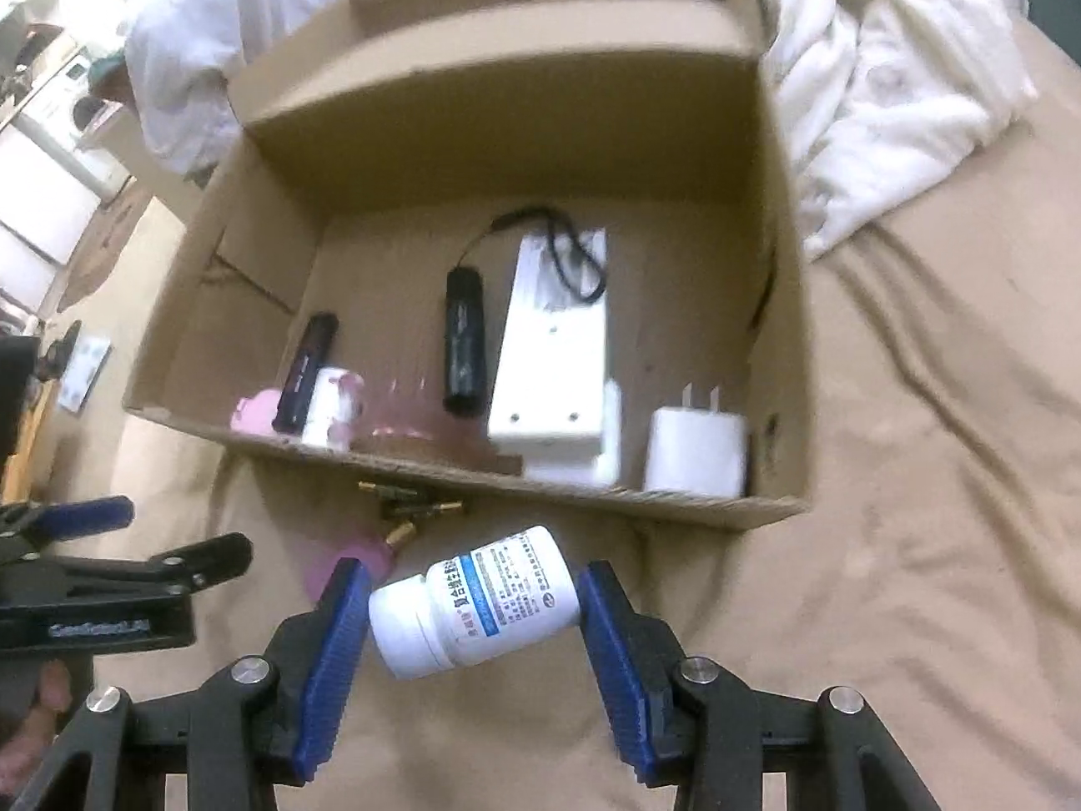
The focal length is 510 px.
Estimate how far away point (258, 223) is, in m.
0.271
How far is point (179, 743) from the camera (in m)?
0.061
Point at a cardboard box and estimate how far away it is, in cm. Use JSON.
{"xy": [594, 81], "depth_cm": 18.1}
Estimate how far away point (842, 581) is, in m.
0.168
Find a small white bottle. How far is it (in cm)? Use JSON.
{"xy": [501, 596], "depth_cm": 10.8}
